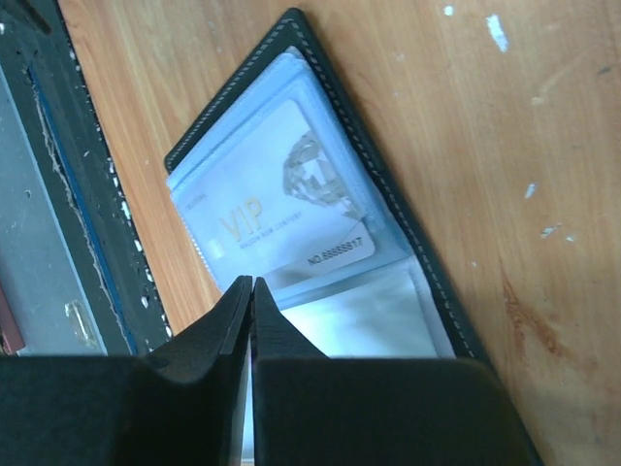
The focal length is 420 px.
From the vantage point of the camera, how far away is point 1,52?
0.295 m

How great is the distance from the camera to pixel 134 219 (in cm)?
24.3

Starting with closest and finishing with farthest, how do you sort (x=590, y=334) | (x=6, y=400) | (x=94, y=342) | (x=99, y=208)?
1. (x=6, y=400)
2. (x=590, y=334)
3. (x=99, y=208)
4. (x=94, y=342)

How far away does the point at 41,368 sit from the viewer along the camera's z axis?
31 mm

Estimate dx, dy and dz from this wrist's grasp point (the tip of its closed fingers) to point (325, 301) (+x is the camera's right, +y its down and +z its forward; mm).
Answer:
(27, 6, 4)

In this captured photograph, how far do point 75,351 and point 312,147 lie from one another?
1.284 feet

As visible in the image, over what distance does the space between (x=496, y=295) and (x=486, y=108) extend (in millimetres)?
51

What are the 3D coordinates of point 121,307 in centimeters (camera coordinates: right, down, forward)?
(-13.9, 5.5, 29.5)

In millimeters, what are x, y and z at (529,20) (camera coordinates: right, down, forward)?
(48, -47, 98)

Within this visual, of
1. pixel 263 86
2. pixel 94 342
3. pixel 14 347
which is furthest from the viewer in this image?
pixel 14 347

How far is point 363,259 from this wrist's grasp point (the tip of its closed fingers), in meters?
0.042

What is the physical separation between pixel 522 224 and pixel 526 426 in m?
0.061

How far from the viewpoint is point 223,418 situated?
6.1 centimetres

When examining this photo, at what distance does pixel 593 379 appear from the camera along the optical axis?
11.3cm

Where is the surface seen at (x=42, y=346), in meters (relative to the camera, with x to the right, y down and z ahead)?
(-0.339, 0.143, 0.493)

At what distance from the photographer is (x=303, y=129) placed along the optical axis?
0.128 metres

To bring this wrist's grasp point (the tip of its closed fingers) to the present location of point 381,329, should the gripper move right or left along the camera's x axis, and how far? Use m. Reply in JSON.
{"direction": "right", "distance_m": 0.045}

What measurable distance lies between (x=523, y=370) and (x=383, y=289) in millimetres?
44

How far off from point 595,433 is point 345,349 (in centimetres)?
7.2

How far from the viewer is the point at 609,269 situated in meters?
0.103

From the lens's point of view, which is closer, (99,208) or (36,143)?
(99,208)

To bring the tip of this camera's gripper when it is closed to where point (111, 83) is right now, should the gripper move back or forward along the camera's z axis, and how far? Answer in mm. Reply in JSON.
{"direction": "forward", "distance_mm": 66}

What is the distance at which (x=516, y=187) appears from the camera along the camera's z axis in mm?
110

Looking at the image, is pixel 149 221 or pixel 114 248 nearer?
pixel 149 221

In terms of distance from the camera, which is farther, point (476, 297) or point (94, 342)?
point (94, 342)

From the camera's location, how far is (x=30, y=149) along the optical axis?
0.315 m

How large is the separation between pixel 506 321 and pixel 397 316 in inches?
1.19
